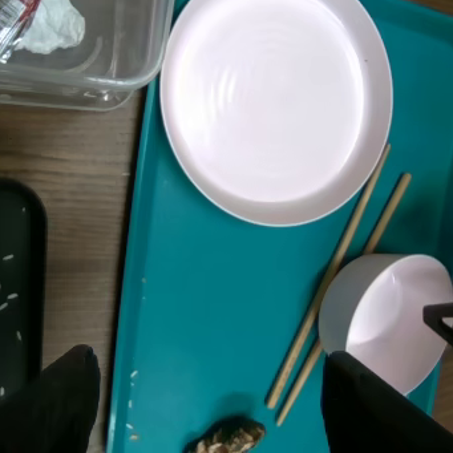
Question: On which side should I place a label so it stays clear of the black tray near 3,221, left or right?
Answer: right

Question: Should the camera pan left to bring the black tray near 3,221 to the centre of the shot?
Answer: yes

